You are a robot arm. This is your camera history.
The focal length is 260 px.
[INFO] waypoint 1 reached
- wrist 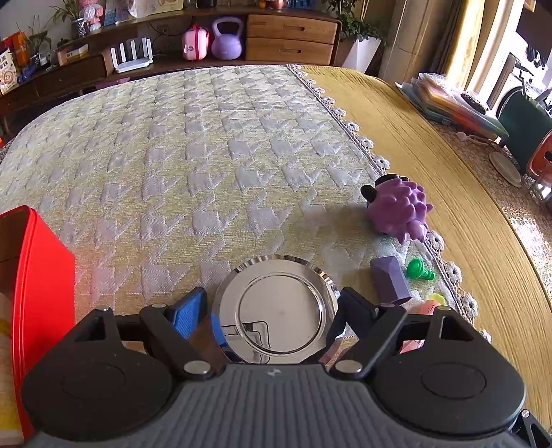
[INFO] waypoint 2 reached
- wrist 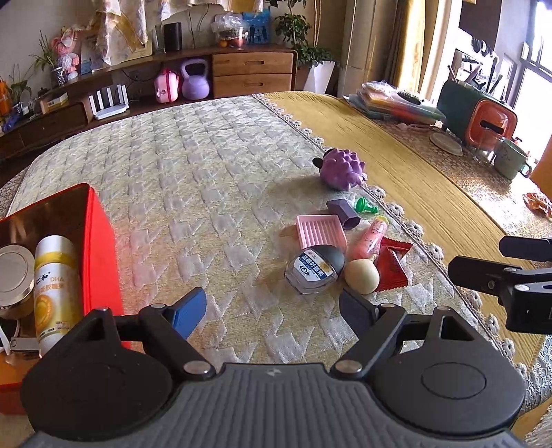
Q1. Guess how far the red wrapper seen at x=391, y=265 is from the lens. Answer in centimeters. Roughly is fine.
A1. Around 20 centimeters.

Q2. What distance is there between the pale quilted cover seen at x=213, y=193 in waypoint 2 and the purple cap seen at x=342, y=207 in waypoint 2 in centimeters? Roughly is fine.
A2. They're about 14 centimeters apart.

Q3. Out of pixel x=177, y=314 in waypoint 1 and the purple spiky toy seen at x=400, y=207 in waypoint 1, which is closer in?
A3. Closer: pixel x=177, y=314 in waypoint 1

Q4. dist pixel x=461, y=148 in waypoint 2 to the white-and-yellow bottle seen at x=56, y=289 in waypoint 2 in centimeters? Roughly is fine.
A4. Around 68 centimeters.

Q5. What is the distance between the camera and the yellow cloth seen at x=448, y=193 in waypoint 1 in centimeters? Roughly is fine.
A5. It's roughly 25 centimeters from the lens.

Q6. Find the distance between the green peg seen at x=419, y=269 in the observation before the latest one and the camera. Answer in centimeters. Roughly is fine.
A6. Somewhere near 17 centimeters.

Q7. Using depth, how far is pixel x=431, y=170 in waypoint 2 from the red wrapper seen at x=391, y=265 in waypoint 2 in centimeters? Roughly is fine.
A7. Approximately 26 centimeters.

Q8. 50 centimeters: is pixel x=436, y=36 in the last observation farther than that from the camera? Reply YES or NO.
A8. YES

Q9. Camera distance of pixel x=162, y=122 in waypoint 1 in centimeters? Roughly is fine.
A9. Estimated at 27 centimeters.

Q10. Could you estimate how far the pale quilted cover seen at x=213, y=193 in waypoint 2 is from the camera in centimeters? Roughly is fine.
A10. Approximately 29 centimeters.

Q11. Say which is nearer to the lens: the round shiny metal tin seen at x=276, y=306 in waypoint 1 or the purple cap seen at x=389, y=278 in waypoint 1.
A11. The round shiny metal tin is closest.

